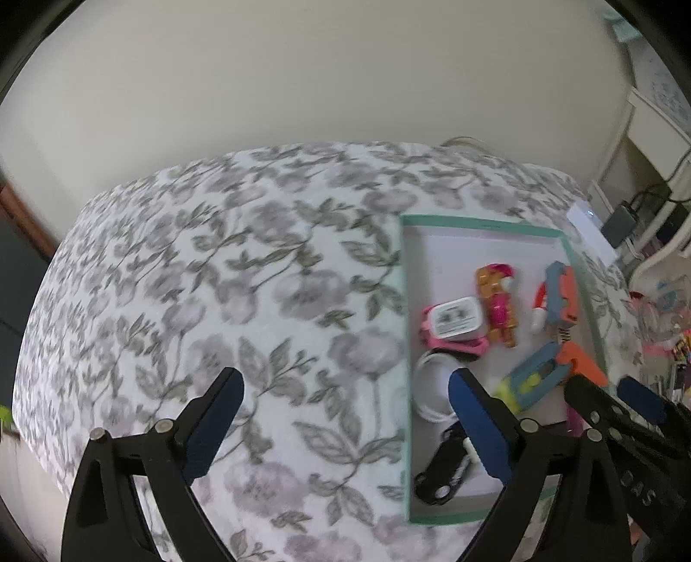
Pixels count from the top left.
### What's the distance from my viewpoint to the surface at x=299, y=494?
Close to 17.9 cm.

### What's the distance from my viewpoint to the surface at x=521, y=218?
Close to 30.2 cm.

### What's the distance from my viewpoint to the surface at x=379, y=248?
Close to 29.0 cm.

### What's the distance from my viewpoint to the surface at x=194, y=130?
Close to 40.5 cm.

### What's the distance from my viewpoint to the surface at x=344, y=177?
Close to 35.3 cm.

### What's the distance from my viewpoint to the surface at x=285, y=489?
Close to 18.2 cm.

